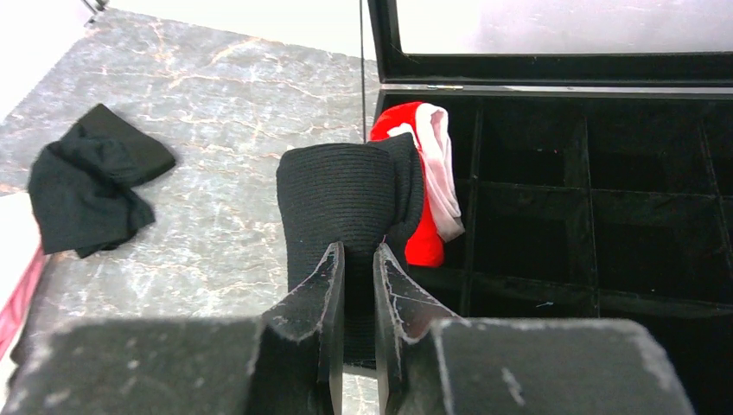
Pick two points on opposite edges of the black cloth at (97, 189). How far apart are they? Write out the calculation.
Actual span ≈ 13.2 cm
Opposite edges: (58, 141), (134, 235)
Span in pixels = sqrt((134 - 58)^2 + (235 - 141)^2) = 121 px
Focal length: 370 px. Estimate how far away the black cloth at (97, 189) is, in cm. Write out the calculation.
Depth = focal length * actual span / span in pixels = 370 * 13.2 / 121 = 40.4 cm
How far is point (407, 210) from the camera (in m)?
0.161
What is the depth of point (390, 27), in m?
0.298
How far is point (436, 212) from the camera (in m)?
0.298
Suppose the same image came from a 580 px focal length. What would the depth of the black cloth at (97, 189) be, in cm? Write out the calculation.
Depth = focal length * actual span / span in pixels = 580 * 13.2 / 121 = 63.3 cm
